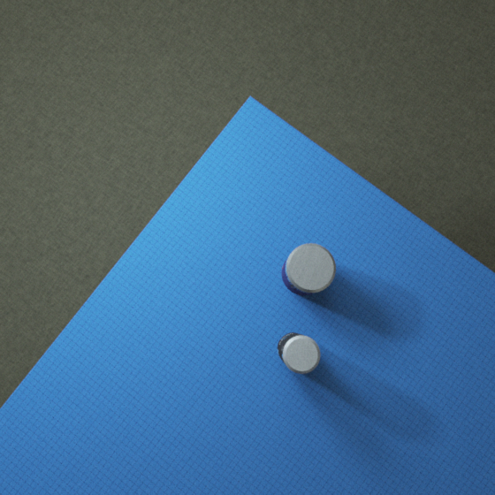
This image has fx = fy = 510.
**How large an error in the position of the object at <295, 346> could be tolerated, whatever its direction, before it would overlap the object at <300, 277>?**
0.062 m

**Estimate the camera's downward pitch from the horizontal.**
82°

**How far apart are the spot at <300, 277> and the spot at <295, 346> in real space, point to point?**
0.102 m

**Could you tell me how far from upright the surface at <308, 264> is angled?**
90°

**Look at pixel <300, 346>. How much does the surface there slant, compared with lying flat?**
0°

